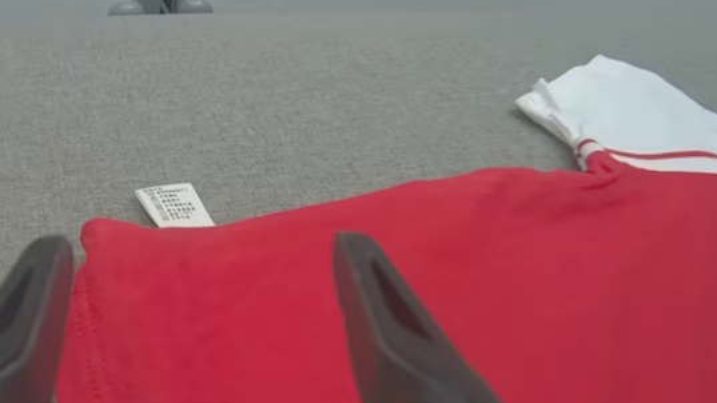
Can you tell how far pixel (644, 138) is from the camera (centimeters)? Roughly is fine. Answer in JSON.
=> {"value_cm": 38}
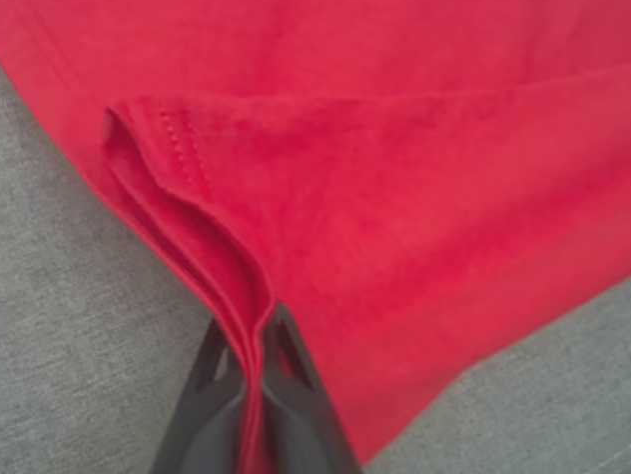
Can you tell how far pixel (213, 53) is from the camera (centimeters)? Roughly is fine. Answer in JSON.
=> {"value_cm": 16}
